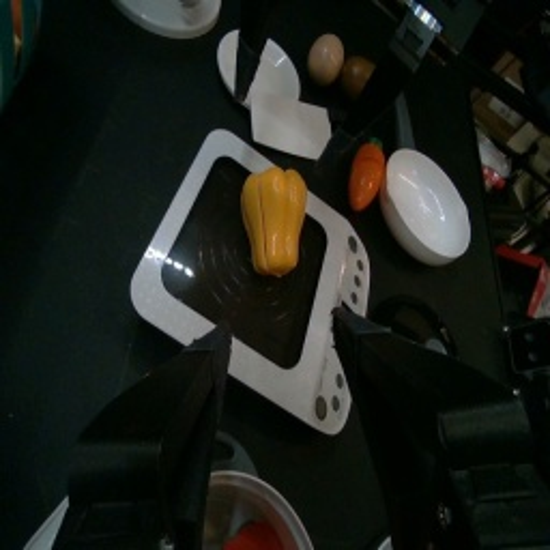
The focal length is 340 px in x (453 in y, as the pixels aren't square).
Input: Estimate the distance from the camera to the stove at x=194, y=192. (Unit: m)
Output: 0.261 meters
Input: I'm trying to figure out how much farther back the bowl at x=426, y=205 is than the point at x=18, y=314. Any idea? (Unit: m)
Output: 0.165 meters
Input: How far does the knob panel at x=351, y=269 lie from the point of view of this shot? (Unit: m)
Output: 0.292 meters
Input: Camera distance of the point at x=3, y=368? (Unit: m)
Output: 0.211 meters
Input: Find the distance between the point at x=164, y=76 and the camera. (Unit: m)
Output: 0.327 meters
Input: Camera-to-point at x=119, y=24 range? (Unit: m)
Output: 0.325 meters
